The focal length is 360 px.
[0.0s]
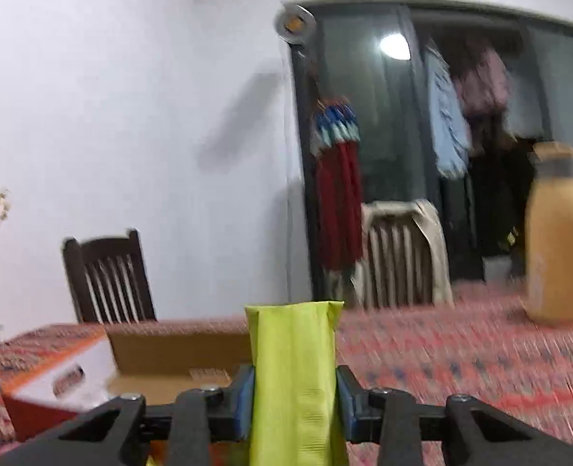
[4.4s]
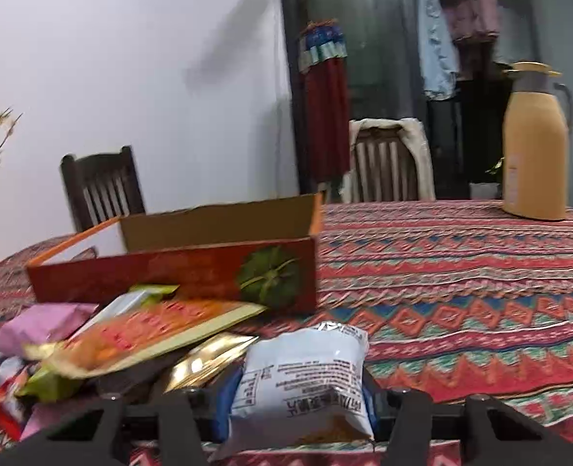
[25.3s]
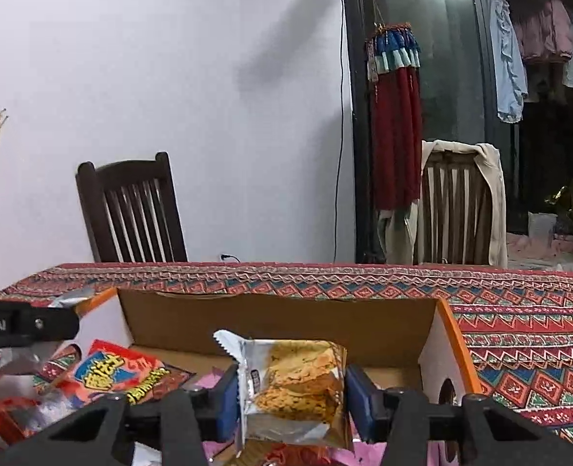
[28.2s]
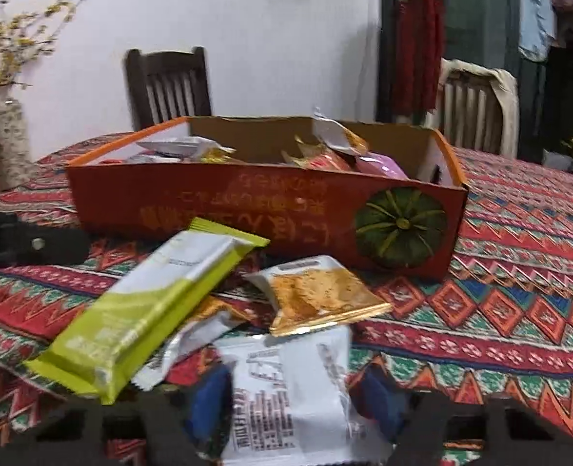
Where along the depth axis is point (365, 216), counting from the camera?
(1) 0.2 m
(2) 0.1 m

(1)

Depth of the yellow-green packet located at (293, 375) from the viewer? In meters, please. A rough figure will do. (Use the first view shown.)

0.1 m.

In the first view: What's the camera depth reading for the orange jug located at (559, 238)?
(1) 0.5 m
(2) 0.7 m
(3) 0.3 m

(1)

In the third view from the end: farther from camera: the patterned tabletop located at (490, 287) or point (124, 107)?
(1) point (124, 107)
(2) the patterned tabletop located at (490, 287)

(1)

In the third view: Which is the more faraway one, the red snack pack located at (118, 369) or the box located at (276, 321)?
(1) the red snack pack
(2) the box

(2)

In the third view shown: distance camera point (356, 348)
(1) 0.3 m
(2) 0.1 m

(1)

